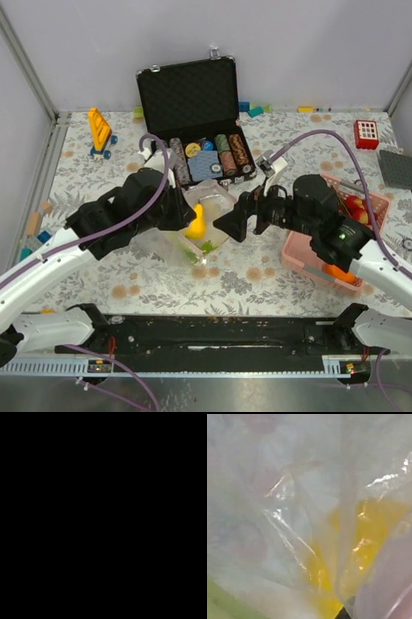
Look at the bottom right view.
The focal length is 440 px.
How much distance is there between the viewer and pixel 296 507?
1.111ft

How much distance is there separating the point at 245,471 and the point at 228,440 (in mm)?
26

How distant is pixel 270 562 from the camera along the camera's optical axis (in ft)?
1.105

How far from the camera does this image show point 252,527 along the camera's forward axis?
338mm

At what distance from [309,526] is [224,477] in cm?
7.2

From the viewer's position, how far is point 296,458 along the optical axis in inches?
13.58

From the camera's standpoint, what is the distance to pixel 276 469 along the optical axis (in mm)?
343

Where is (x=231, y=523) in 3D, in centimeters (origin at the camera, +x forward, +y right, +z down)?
(33.8, -5.6, 0.6)

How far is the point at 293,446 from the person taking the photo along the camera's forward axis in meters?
0.347

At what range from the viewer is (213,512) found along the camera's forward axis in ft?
1.109

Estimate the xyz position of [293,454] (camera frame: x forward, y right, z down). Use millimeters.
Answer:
(346, -11, -47)

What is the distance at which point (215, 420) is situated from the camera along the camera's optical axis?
0.345m

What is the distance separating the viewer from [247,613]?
337mm

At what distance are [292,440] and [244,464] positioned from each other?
4.1cm

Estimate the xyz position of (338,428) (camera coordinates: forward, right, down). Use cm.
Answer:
(34.8, 2.3, -6.8)
